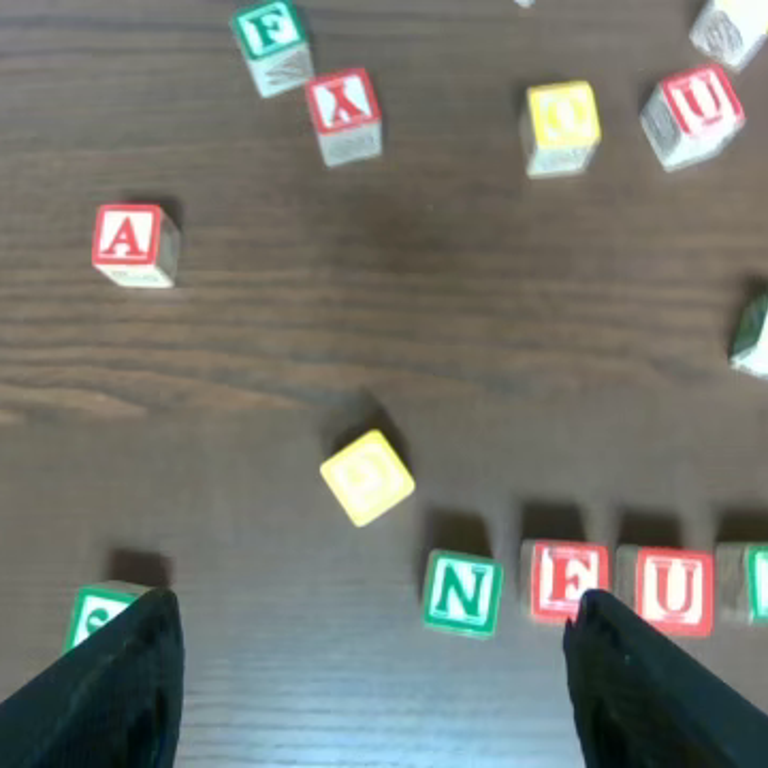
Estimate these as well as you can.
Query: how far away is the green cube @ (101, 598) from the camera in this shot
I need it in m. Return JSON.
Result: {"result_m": 0.286}
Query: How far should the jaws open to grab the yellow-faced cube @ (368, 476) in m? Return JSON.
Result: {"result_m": 0.030}
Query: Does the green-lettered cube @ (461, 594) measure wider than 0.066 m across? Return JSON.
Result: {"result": false}
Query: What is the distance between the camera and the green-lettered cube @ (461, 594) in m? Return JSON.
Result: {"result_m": 0.281}
